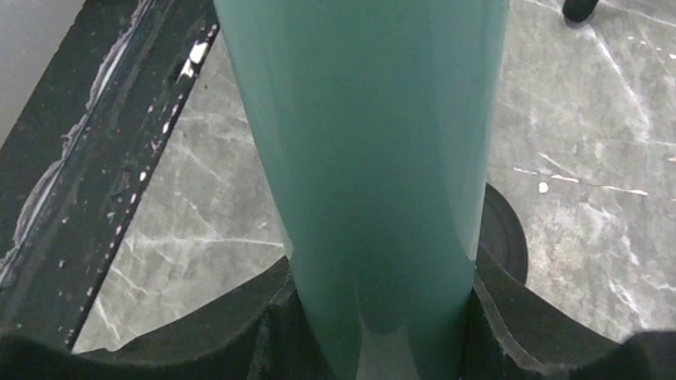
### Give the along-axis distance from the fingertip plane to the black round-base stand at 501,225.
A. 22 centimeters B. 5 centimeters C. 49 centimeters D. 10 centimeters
D.

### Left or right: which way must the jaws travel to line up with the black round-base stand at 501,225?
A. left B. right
B.

